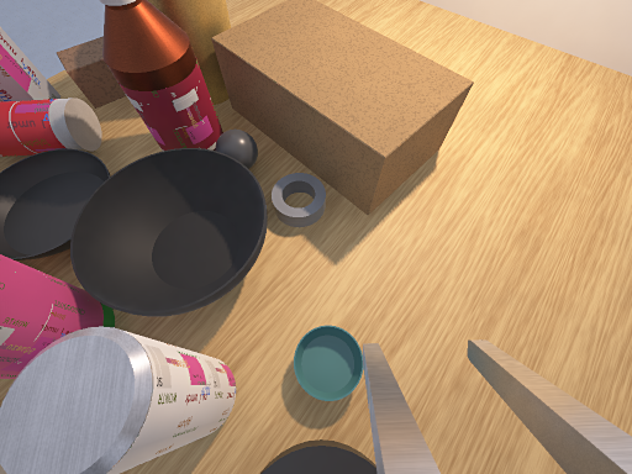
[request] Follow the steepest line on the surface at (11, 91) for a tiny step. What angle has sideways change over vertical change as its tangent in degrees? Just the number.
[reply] 0
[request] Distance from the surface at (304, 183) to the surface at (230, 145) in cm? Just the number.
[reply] 8.0
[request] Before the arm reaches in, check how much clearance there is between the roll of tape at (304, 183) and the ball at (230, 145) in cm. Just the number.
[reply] 3.6
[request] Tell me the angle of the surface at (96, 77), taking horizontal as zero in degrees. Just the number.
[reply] 90
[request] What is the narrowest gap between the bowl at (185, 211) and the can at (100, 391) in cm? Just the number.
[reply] 2.4
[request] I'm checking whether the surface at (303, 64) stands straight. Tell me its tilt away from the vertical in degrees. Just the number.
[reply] 90
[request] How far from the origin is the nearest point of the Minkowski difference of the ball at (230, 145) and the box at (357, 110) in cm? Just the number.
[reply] 2.7
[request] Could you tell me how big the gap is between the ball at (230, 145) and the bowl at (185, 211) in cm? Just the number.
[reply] 1.6
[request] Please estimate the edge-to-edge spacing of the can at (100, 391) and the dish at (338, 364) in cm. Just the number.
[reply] 4.5
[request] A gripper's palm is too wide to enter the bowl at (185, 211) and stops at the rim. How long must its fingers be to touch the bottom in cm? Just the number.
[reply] 5.2
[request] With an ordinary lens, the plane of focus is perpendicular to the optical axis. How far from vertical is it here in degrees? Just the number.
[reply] 63
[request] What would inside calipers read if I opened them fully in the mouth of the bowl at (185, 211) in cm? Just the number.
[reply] 14.4
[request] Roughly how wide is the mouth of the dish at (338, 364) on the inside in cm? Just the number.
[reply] 4.9
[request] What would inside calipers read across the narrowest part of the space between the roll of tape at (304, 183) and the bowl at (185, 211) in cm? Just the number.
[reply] 1.7
